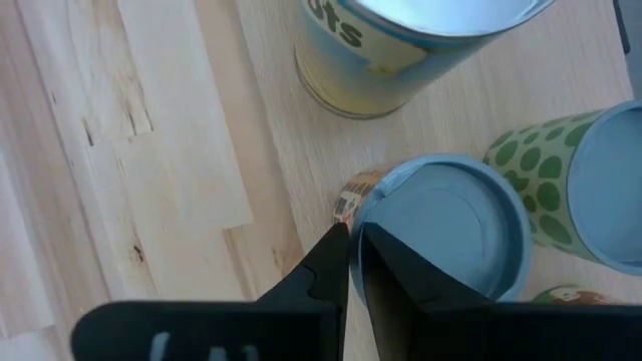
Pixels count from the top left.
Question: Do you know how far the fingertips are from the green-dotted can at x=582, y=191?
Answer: ~3.4 in

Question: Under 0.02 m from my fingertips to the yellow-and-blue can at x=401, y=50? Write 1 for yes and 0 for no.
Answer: 0

